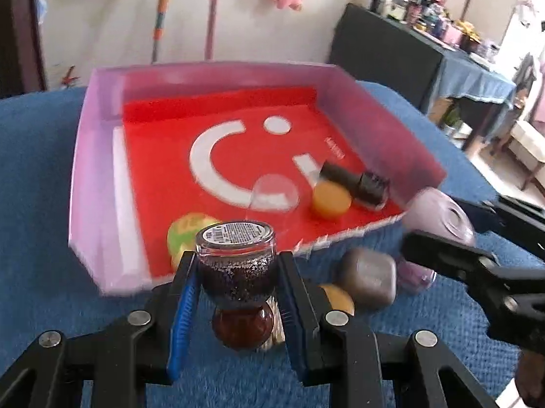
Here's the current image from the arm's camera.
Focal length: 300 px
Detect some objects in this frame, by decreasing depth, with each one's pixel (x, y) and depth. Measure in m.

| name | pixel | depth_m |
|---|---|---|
| pink storage box | [452, 36] | 1.339 |
| orange round object | [330, 200] | 0.261 |
| pink storage box | [104, 234] | 0.223 |
| orange round object | [339, 299] | 0.192 |

